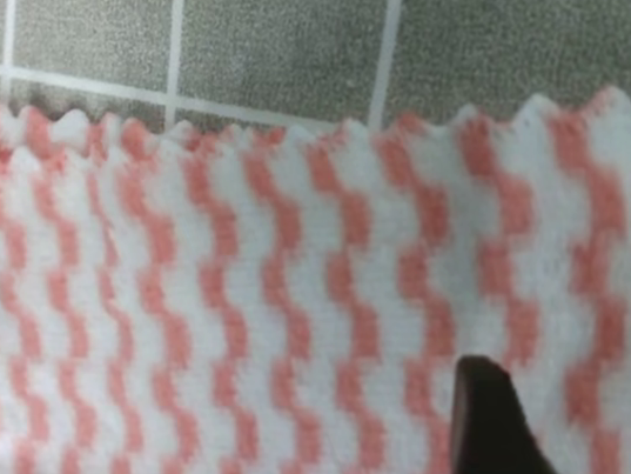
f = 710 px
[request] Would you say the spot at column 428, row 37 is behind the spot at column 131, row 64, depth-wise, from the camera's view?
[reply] no
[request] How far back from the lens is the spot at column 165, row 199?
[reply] approximately 5.9 inches
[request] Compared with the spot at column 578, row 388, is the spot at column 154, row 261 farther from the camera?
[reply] yes
